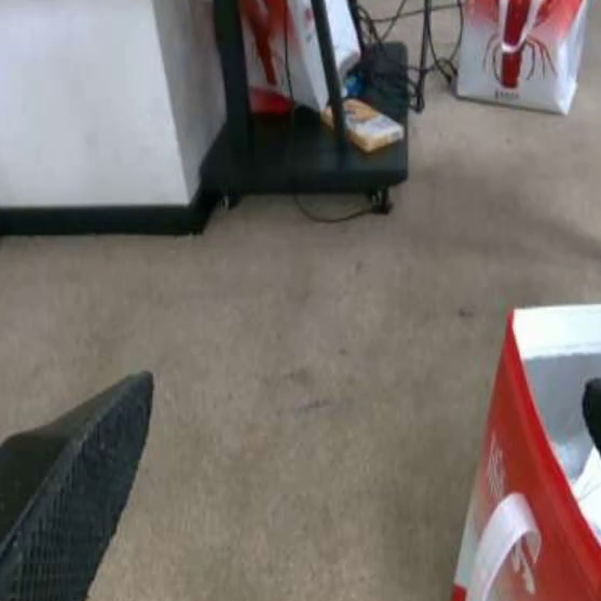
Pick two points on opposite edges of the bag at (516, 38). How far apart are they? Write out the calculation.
Actual size ≈ 29.2 cm
Edges: (462, 33), (582, 45)
Size in the image = sqrt((582 - 462)^2 + (45 - 33)^2) = 121 px
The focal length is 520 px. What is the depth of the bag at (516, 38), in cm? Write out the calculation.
Depth = focal length * actual size / size in the image = 520 * 29.2 / 121 = 125.5 cm
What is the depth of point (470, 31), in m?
1.311
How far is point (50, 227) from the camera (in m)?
1.056
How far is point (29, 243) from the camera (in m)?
1.055
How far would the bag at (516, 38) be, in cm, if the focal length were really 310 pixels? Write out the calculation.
Depth = focal length * actual size / size in the image = 310 * 29.2 / 121 = 74.8 cm
